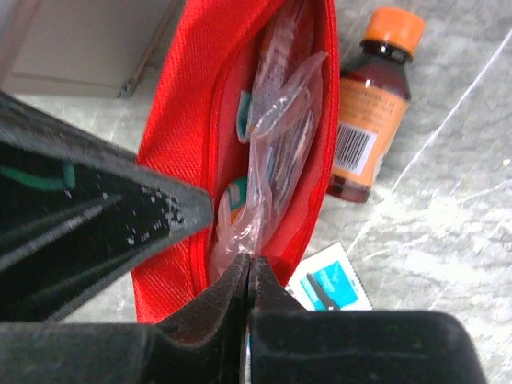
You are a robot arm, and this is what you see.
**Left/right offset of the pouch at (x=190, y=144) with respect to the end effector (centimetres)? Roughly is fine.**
Just about 2 cm to the left.

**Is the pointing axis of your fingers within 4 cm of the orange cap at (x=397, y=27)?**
No

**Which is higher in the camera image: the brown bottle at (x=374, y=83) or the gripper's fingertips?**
The brown bottle at (x=374, y=83) is higher in the camera image.

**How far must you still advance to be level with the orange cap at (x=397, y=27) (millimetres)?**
About 107 mm, forward only.

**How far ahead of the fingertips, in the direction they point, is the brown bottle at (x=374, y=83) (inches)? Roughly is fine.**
It's 3 in.

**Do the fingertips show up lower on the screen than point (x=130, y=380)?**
No.

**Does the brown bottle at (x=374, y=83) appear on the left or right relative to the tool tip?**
Right, judging by the image.

